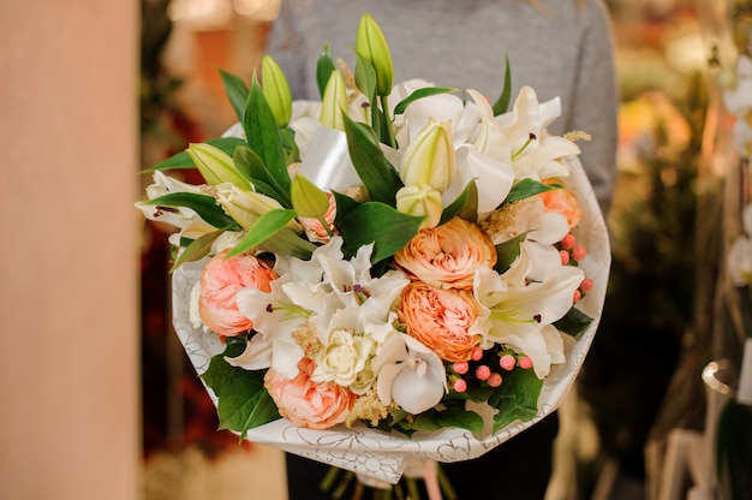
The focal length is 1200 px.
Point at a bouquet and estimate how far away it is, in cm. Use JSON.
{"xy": [382, 263], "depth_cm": 107.9}
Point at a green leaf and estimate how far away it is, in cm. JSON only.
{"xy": [266, 136], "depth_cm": 110.2}
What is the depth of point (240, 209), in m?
1.057
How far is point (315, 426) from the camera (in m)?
1.072
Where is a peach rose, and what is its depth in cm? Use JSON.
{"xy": [447, 255], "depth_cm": 105.6}
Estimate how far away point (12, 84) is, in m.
1.294
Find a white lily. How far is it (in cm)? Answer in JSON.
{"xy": [525, 309], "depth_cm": 108.3}
